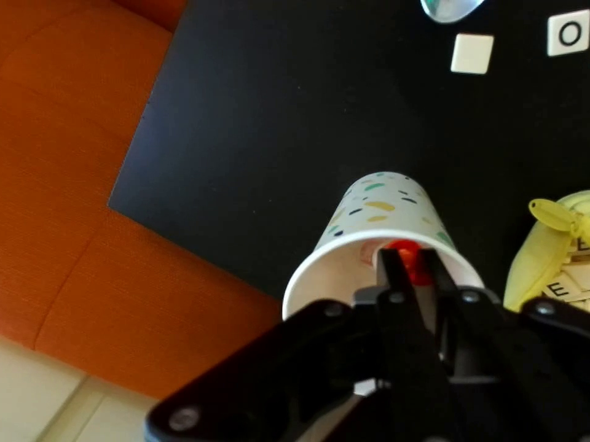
Estimate depth: the red marker at (410, 252). (Unit: cm) About 16.5 centimeters.
At what distance from the camera does the surface at (71, 251) appear? (Unit: cm) About 44.6 centimeters.
What's the distance from my viewpoint to the surface at (302, 202)? (Unit: cm) About 29.1 centimeters.
How far from the camera would you say the surface at (347, 161) is? (Unit: cm) About 27.2 centimeters.
What distance separates the surface at (533, 252) from the camera? (Unit: cm) About 24.9 centimeters.
So how far is the surface at (533, 252) from the red marker at (410, 252)? (Unit: cm) About 12.6 centimeters.
Estimate depth: the surface at (232, 284). (Unit: cm) About 46.9 centimeters.
